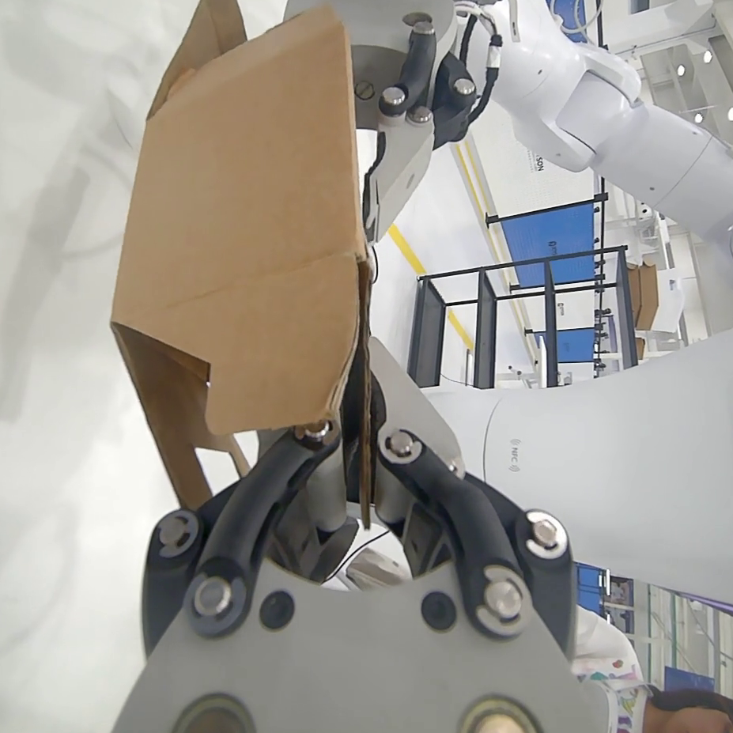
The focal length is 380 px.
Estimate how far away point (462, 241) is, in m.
3.142
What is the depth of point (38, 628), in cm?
19.0
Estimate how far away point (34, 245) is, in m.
0.207
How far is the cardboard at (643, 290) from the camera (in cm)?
176.2
